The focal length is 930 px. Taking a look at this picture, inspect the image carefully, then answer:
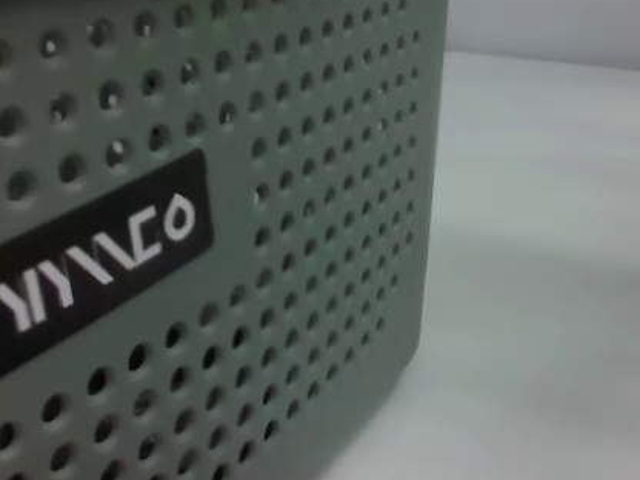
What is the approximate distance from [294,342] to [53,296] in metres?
0.082

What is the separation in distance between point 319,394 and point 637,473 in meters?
0.100

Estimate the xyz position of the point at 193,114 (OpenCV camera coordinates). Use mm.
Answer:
(-24, -24, 179)

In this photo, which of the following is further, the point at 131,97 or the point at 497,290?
the point at 497,290

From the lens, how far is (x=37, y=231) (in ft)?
0.502

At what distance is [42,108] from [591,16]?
0.683 meters

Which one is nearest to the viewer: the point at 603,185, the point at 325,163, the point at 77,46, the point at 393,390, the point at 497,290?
the point at 77,46

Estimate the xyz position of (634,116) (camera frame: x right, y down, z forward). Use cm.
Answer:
(20.8, -8.2, 61.8)

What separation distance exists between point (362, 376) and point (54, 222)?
137mm

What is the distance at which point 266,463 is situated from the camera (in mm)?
230

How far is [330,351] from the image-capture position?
24.8 cm

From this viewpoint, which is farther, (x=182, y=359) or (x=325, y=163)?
(x=325, y=163)

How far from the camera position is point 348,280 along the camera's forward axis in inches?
9.84

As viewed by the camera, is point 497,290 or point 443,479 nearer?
point 443,479

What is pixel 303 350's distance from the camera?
9.20 inches

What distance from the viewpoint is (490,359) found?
0.333 meters

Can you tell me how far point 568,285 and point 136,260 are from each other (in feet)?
0.836

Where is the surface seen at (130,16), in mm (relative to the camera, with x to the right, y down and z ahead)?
(-32, -38, 159)

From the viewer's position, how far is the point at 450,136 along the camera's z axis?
0.584 meters

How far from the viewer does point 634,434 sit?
289mm

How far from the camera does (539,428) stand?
0.293 m

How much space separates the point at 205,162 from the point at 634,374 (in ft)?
0.657

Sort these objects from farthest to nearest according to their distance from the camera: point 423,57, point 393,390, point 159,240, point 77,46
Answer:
1. point 393,390
2. point 423,57
3. point 159,240
4. point 77,46
